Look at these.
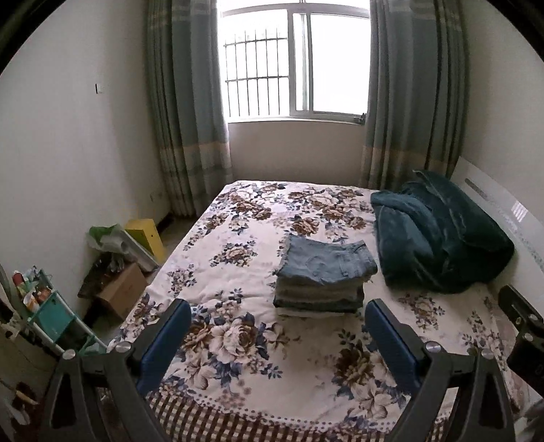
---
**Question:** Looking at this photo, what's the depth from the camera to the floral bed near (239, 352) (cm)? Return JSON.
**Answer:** {"answer_cm": 65}

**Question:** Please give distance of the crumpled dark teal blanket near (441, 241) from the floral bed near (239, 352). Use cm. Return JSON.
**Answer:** {"answer_cm": 99}

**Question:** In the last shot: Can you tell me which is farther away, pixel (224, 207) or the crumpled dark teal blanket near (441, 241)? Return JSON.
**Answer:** {"answer": "pixel (224, 207)"}

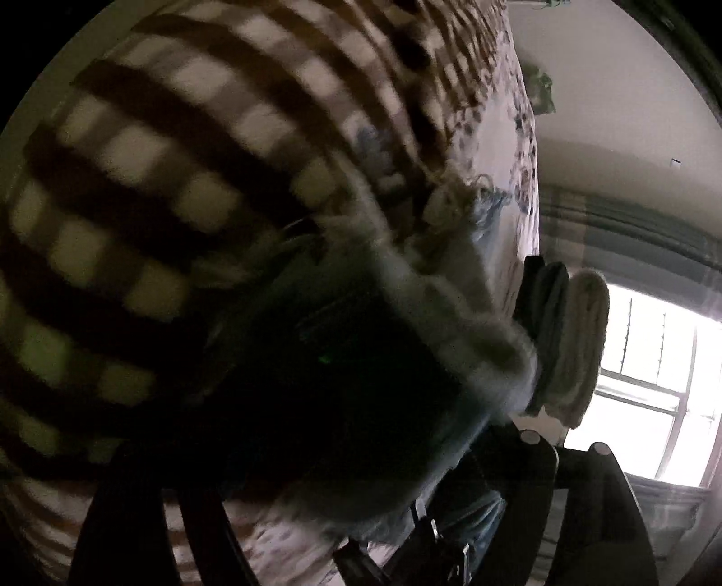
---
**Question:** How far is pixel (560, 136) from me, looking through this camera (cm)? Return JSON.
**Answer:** {"answer_cm": 128}

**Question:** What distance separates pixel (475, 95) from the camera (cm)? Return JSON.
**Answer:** {"answer_cm": 23}

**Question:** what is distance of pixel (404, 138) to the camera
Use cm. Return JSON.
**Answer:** {"answer_cm": 16}

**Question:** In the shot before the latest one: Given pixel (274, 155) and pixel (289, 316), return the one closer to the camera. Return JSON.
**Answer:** {"answer": "pixel (289, 316)"}

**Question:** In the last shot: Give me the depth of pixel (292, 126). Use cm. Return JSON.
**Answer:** {"answer_cm": 11}

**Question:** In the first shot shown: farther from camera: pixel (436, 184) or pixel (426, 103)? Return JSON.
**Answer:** {"answer": "pixel (426, 103)"}

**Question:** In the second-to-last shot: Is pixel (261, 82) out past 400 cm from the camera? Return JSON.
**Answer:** {"answer": false}

